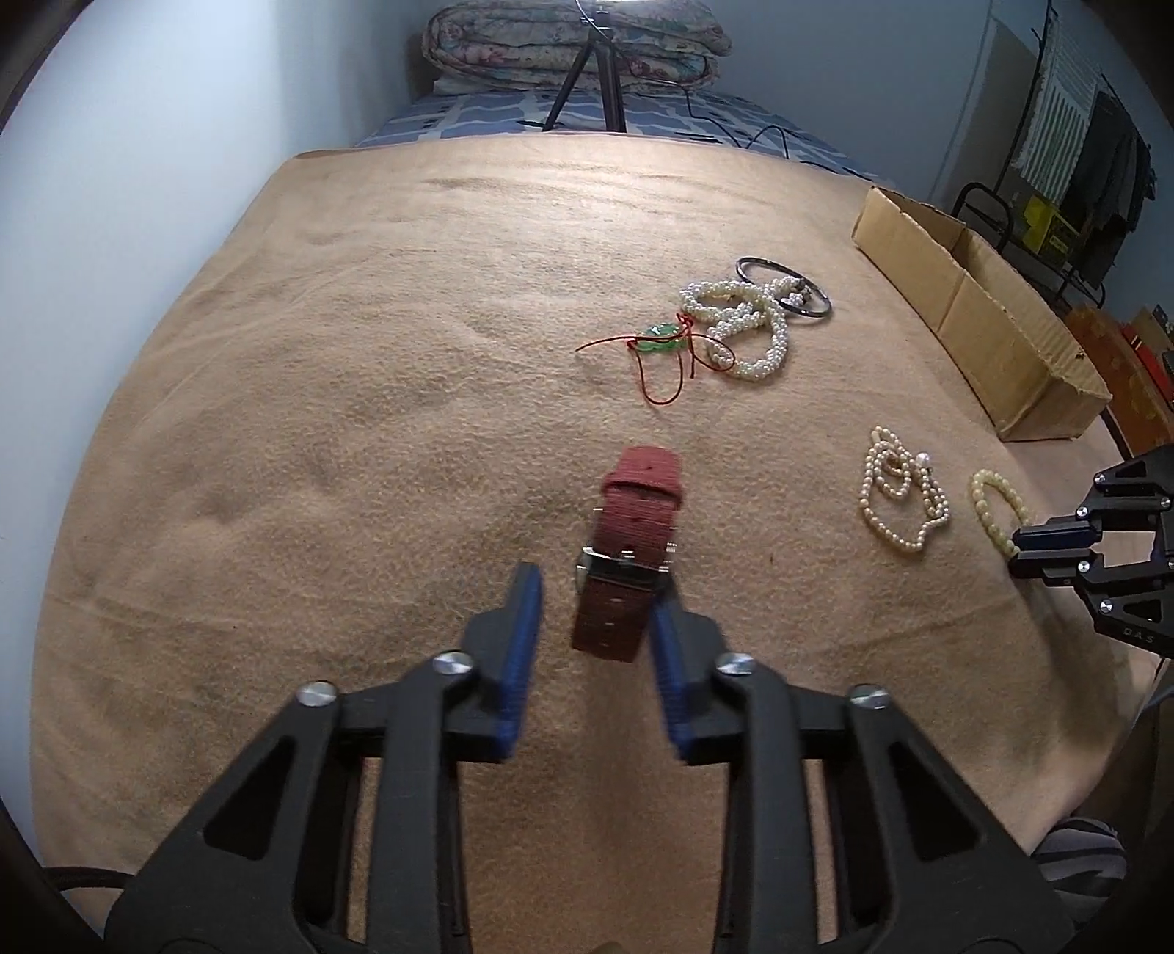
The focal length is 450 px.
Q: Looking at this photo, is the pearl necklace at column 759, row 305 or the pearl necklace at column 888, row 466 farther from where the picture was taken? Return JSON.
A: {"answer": "pearl necklace at column 759, row 305"}
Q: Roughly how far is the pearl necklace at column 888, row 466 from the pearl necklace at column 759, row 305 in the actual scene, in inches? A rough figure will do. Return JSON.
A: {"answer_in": 5}
